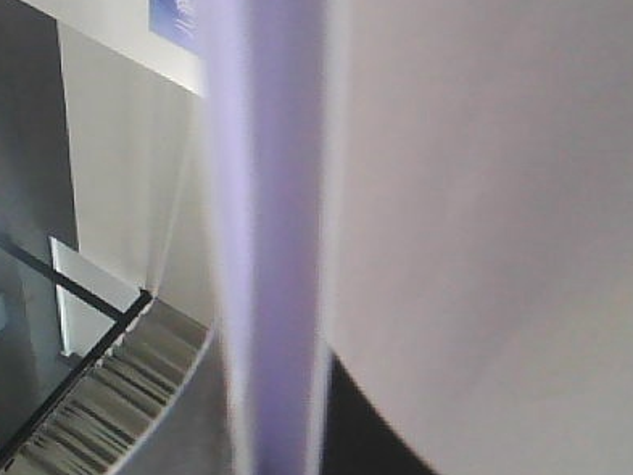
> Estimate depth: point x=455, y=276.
Looking through the camera, point x=455, y=276 is about 438 mm away.
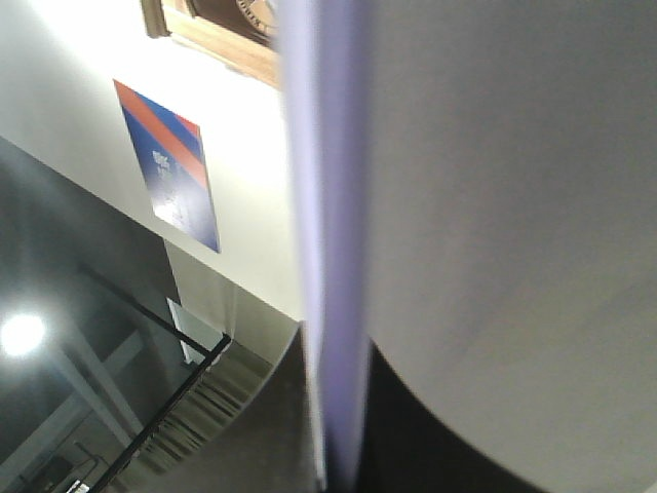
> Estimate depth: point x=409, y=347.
Looking through the camera, point x=409, y=347 is about 480 mm away.
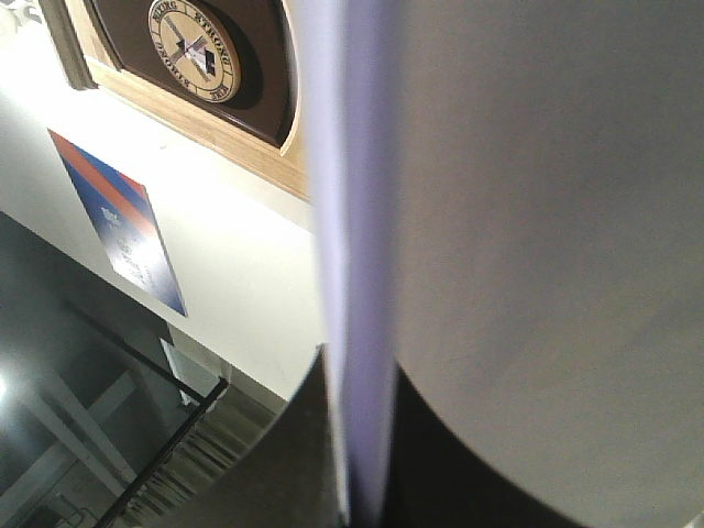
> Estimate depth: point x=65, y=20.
Looking through the camera, point x=65, y=20 is about 920 mm away.
